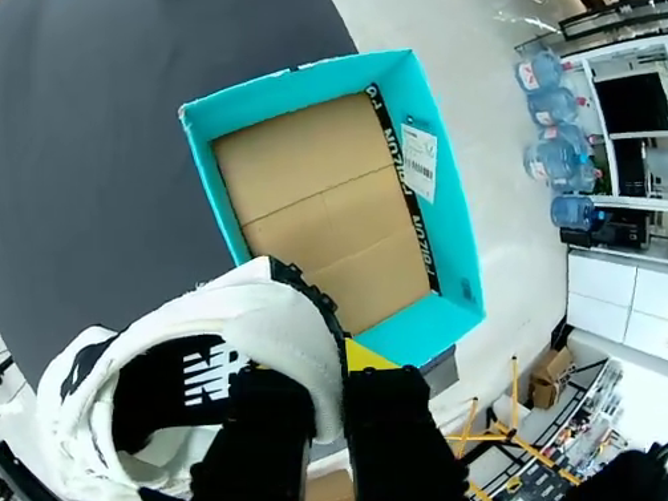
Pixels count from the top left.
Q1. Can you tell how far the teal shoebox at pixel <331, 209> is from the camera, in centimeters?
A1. 43.6 centimeters.

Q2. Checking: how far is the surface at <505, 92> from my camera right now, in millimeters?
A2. 1467 millimeters.

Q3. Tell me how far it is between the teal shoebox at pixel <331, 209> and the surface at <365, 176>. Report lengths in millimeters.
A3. 81 millimeters.

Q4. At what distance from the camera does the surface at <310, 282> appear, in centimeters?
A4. 44.4 centimeters.

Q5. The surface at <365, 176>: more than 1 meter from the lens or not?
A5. No.

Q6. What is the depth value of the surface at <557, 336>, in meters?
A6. 2.151 meters.

